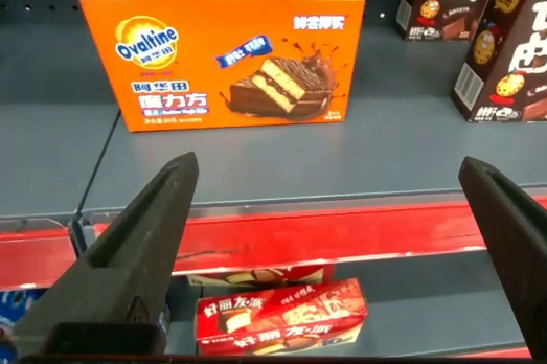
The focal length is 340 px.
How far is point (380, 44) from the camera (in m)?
0.398
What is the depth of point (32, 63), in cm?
32.7
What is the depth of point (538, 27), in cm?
25.0
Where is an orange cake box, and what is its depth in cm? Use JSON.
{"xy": [228, 57], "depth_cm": 23.6}
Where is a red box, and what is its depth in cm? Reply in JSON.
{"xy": [286, 320], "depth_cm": 50.2}
